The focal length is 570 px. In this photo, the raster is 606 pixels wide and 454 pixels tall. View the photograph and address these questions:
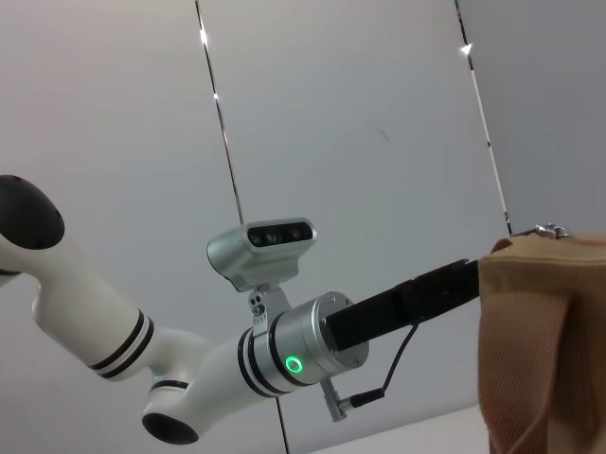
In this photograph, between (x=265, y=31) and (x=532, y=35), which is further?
(x=265, y=31)

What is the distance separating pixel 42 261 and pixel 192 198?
0.407m

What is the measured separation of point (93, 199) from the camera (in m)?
0.785

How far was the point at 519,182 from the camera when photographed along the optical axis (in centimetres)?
84.9

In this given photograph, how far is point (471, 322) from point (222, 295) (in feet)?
1.223

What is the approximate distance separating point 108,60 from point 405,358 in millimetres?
600

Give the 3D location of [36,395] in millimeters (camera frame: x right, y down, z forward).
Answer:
(-348, 214, 738)

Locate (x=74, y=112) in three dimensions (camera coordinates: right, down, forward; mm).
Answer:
(-321, -159, 790)

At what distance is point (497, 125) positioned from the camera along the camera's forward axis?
869 mm

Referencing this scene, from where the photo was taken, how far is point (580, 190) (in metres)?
0.734

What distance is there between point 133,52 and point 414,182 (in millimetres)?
446

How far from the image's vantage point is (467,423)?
0.789m

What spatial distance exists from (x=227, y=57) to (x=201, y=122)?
0.344 ft

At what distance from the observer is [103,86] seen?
80.1cm

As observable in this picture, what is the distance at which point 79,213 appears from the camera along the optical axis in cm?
78.0

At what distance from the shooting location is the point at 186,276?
79.8cm

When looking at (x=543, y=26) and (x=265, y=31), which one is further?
(x=265, y=31)

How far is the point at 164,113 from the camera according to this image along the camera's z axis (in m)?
0.813

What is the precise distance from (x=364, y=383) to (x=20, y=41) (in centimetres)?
67.3

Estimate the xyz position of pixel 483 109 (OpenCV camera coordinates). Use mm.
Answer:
(270, -185, 895)

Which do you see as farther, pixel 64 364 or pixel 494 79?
pixel 494 79
